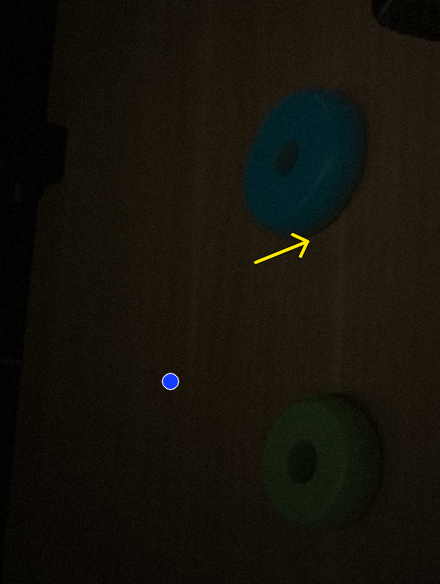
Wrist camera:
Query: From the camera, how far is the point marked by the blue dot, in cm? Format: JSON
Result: {"answer_cm": 42.0}
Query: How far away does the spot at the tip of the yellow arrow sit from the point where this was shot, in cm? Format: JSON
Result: {"answer_cm": 35.2}
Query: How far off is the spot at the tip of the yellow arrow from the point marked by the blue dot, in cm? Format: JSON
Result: {"answer_cm": 11.7}
